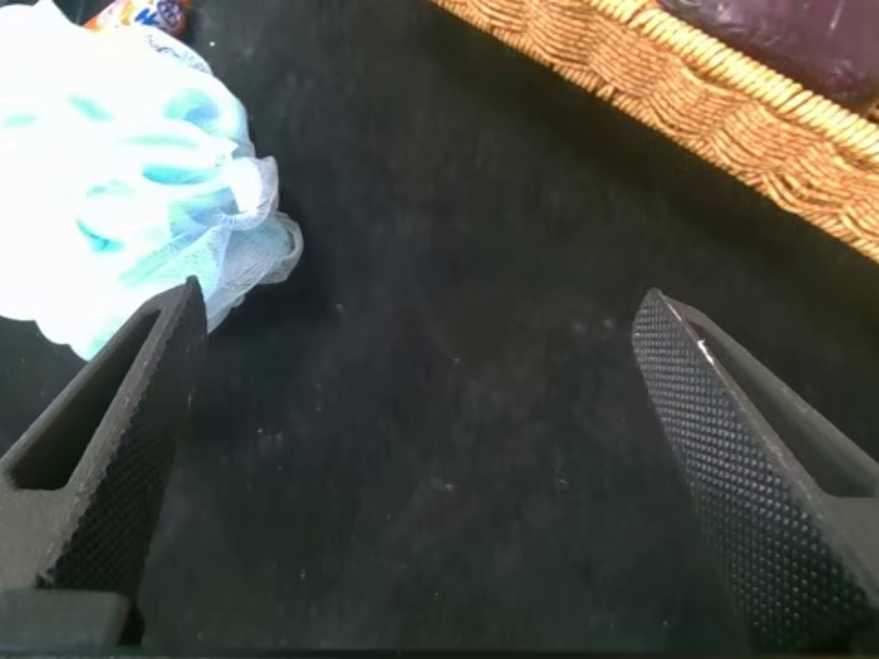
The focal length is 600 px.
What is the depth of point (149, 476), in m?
0.097
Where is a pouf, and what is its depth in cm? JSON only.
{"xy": [68, 165], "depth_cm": 20.2}
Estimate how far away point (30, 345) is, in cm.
32.6
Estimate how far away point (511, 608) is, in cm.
25.5
